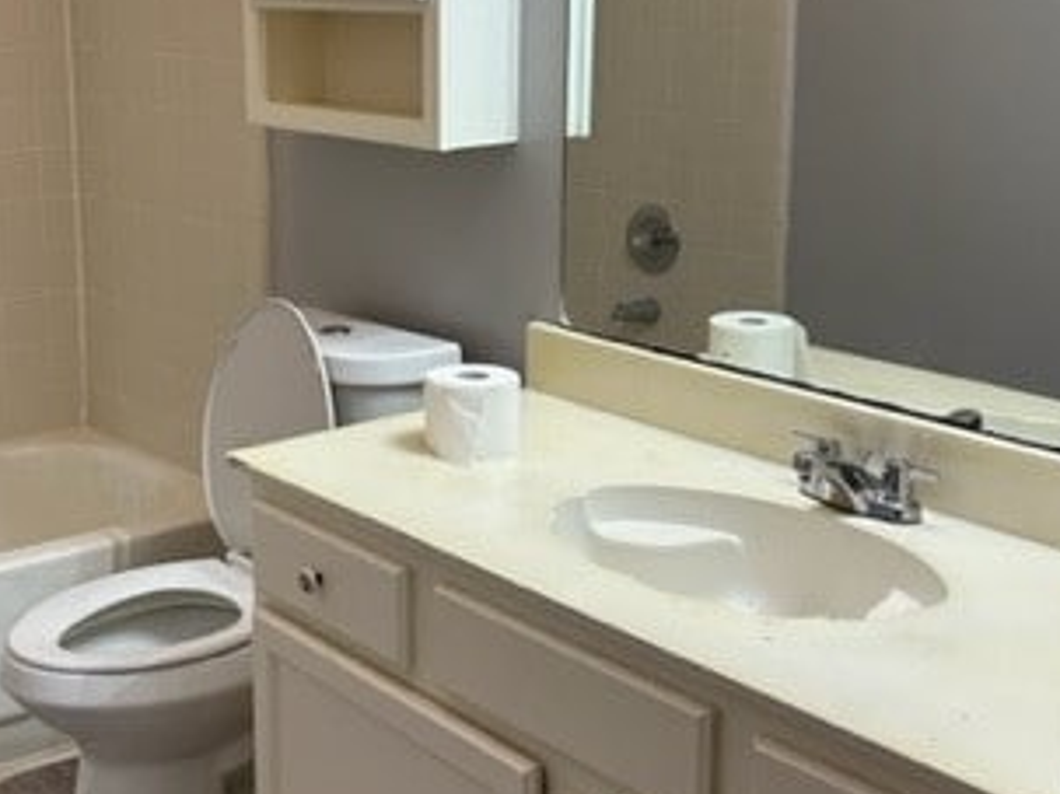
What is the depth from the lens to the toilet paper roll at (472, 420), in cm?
210.7
